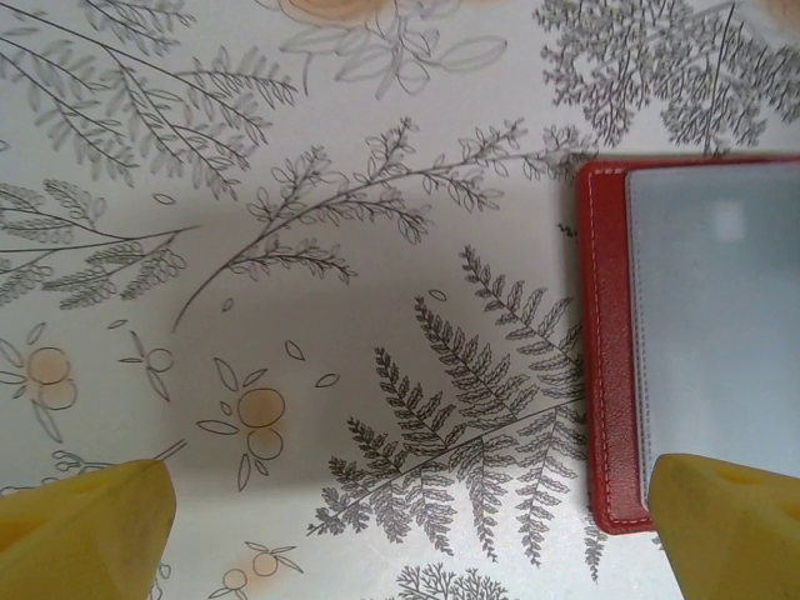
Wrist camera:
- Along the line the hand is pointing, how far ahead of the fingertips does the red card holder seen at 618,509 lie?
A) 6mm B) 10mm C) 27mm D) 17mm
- C) 27mm
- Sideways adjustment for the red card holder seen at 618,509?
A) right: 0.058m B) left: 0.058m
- A) right: 0.058m
